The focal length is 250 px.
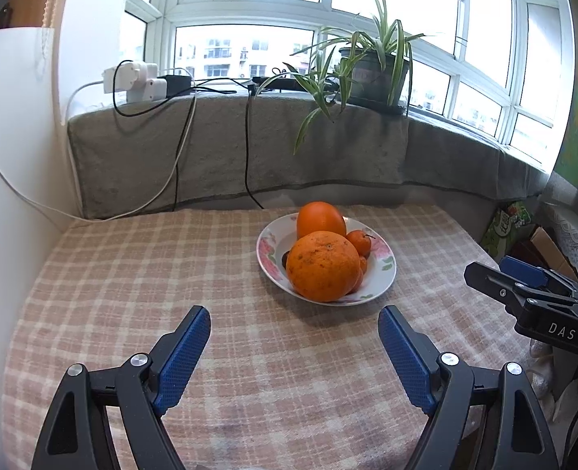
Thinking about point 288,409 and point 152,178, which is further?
point 152,178

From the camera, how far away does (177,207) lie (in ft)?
1.40

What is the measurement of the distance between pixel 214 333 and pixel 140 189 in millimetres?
312

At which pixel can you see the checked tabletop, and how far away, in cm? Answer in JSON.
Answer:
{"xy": [109, 280], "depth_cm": 26.6}

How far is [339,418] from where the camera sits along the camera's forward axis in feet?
0.55

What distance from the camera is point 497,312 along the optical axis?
0.866 feet

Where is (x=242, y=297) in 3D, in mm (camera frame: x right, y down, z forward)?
(-54, 71, 279)

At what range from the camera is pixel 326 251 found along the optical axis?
22.7 cm

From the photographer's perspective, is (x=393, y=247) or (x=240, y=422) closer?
(x=240, y=422)

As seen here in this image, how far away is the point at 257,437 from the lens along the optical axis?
15.1cm

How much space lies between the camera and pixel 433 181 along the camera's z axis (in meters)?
0.51

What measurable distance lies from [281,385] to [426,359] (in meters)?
0.16

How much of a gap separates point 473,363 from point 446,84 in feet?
5.24

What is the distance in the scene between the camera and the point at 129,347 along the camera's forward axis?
0.20 meters

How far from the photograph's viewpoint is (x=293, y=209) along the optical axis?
17.82 inches

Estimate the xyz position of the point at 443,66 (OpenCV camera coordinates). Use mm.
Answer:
(880, -983, 982)

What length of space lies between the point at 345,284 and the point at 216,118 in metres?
0.32

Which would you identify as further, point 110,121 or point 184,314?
point 110,121
